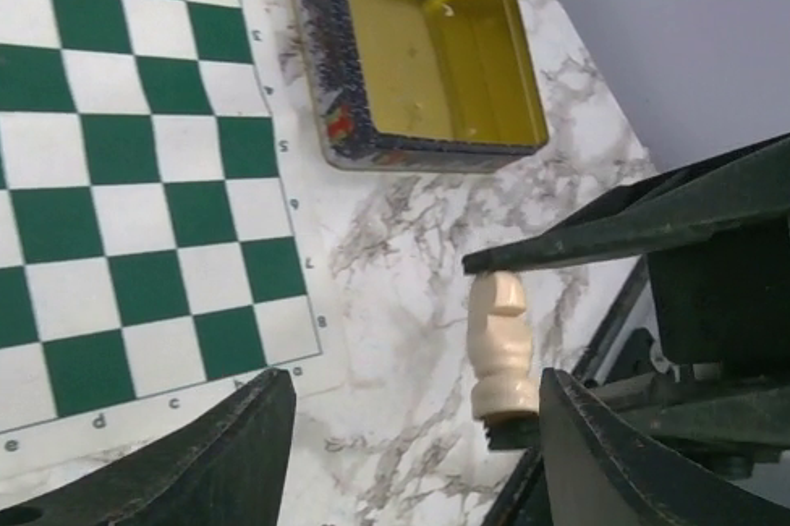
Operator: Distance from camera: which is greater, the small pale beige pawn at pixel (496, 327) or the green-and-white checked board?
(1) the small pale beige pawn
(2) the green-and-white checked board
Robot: (2)
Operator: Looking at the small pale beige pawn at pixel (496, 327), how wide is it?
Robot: 0.016 meters
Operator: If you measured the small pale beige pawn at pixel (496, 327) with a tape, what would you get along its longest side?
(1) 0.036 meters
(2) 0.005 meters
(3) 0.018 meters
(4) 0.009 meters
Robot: (1)
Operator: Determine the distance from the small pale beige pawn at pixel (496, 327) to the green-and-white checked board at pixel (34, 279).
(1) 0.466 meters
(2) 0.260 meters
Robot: (2)
